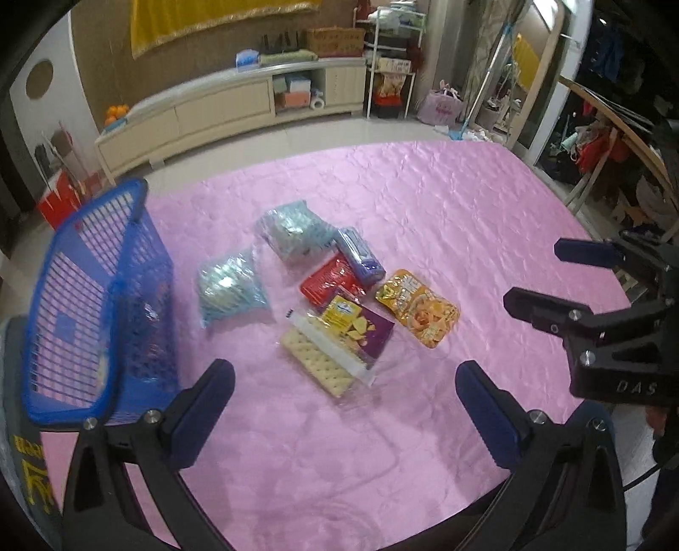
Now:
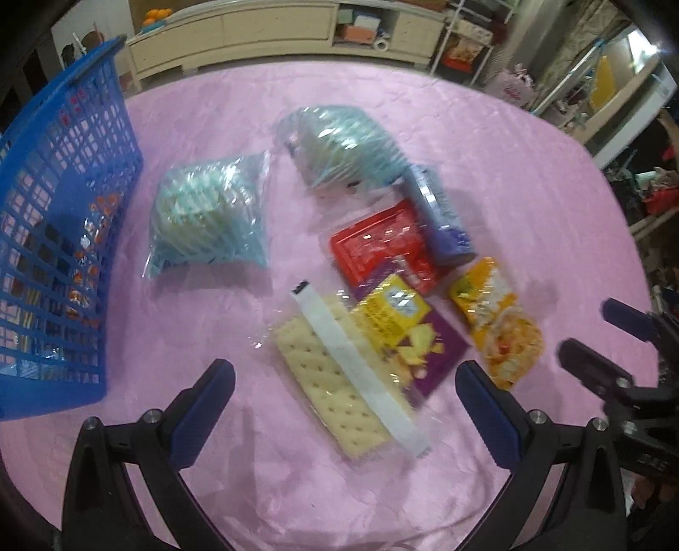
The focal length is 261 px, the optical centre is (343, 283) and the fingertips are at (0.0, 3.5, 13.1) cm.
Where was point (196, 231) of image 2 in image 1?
[229, 297]
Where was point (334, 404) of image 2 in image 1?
[319, 367]
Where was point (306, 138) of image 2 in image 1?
[273, 231]
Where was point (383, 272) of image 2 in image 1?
[332, 296]
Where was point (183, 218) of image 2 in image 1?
[221, 291]
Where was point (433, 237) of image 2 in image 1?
[356, 270]
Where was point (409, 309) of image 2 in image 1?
[350, 311]
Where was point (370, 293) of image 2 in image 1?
[326, 308]
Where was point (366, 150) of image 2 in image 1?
[308, 231]
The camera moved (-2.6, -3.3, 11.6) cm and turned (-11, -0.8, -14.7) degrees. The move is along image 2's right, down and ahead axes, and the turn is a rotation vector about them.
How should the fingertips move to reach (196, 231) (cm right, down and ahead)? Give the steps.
In image 1: (229, 297)
Lens distortion: too large to triangulate
Depth by eye ≈ 11.6 cm
Right of the camera ≈ -7.5 cm
Down from the camera ≈ -2.7 cm
From the fingertips = (right, down, depth) - fingertips = (-7.5, -2.7, 11.6) - (0.0, 3.5, 13.1) = (-7.5, -6.2, -1.5) cm
Would the fingertips close on that exact spot? no
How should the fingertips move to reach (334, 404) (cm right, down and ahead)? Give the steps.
In image 1: (319, 367)
Lens distortion: small
Corrected for the turn = (319, 367) rotated by (11, 0.8, 14.7) degrees = (310, 307)
Shift in y = 307 - 404 = -97 px
Pixels from centre = 307 - 283 = 24 px
Depth = (focal length · move down - pixels from centre · move ahead) / shift = (261 · (-3.3) - 24 · 11.6) / (-97) = (-861.3 - 278.4) / (-97) = -1139.7 / (-97) = 11.7 cm
Right of the camera ≈ -0.5 cm
Down from the camera ≈ 5.8 cm
From the fingertips = (right, down, depth) - fingertips = (-0.5, 5.8, 11.7) - (0.0, 3.5, 13.1) = (-0.5, 2.3, -1.4) cm
Would the fingertips close on that exact spot? no
